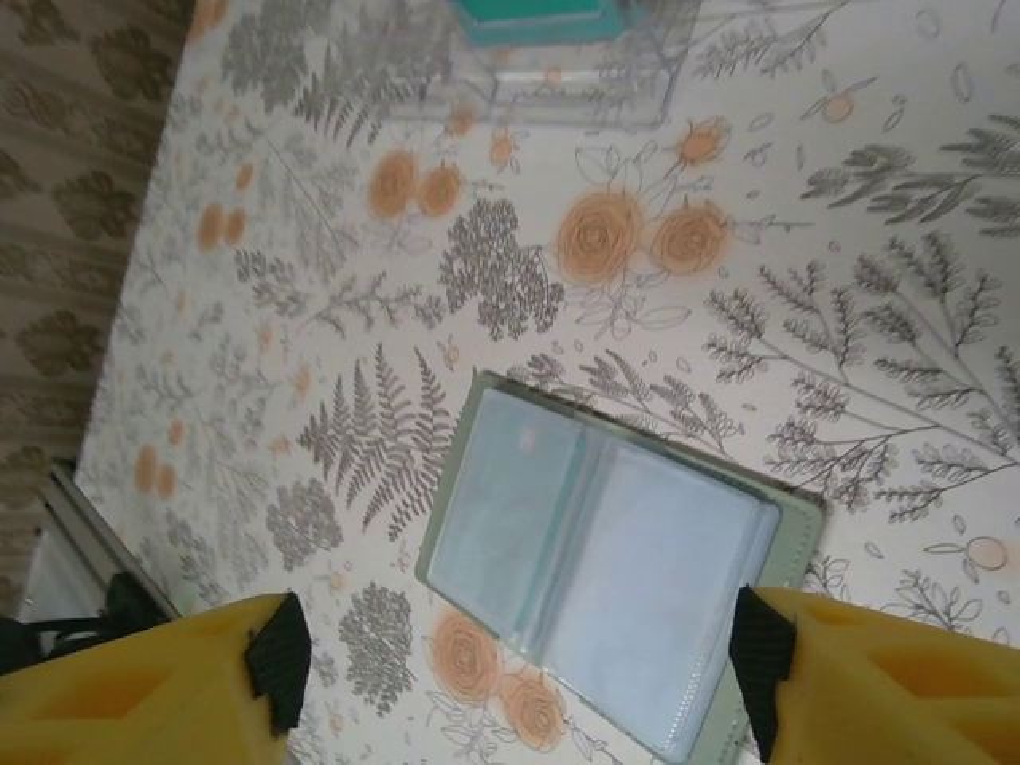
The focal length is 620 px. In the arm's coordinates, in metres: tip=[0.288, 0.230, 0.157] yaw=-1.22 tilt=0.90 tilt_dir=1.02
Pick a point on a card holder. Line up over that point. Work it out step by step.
Card holder: pixel (600, 549)
Spot straight below the gripper: (783, 561)
Offset right in the image ~ -0.066 m
Offset up in the image ~ 0.003 m
Image right, in the arm's axes = (cos(yaw), sin(yaw)) = (cos(-1.22), sin(-1.22)) = (0.344, -0.939)
Image up, in the arm's axes = (-sin(yaw), cos(yaw)) = (0.939, 0.344)
Move = offset right * image right + offset up * image up = -0.066 * (0.344, -0.939) + 0.003 * (0.939, 0.344) = (-0.020, 0.063) m
New position = tip + move = (0.288, 0.230) + (-0.020, 0.063) = (0.268, 0.293) m
Distance to move = sqrt((-0.020)**2 + 0.063**2) = 0.066 m
Lined up before moving (within 0.02 m)? 0.066 >= 0.02, so no
